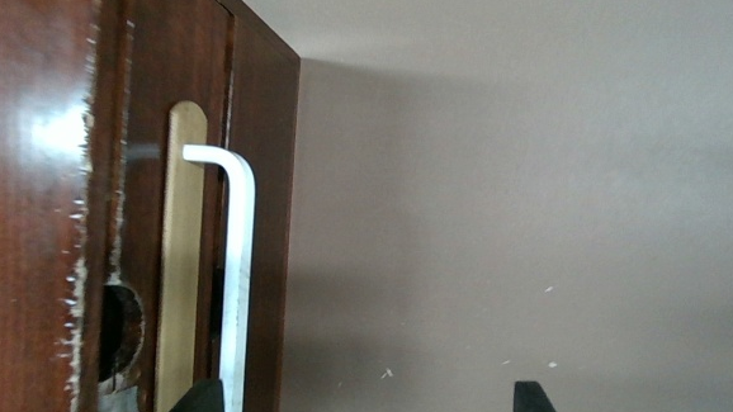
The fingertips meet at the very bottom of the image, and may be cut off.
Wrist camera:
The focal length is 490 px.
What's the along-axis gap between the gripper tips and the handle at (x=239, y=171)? Approximately 6.7 centimetres.
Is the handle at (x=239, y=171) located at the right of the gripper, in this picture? no
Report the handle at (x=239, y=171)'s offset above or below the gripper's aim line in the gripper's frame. Up 7.9 centimetres.
